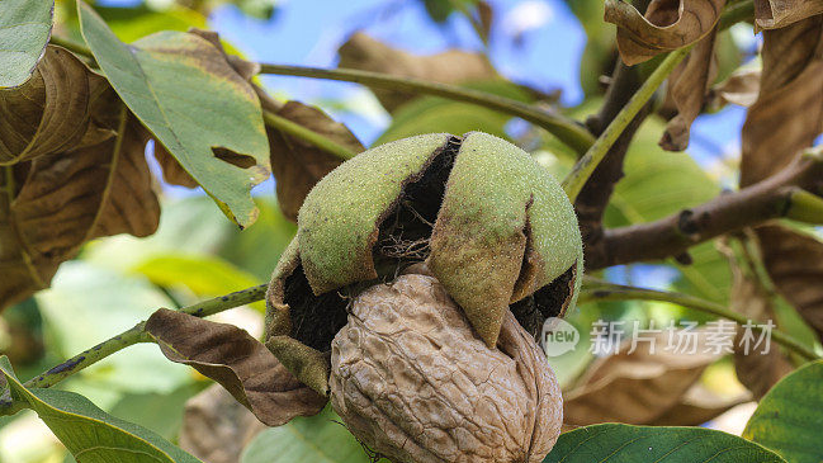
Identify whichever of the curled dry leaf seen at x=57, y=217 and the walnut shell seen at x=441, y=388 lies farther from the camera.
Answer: The curled dry leaf is further away.
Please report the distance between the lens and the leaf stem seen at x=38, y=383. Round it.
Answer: 0.26 metres from the camera.
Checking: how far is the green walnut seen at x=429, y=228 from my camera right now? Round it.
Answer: Around 0.26 metres.
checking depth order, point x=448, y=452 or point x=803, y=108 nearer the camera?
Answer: Point x=448, y=452 is closer to the camera.
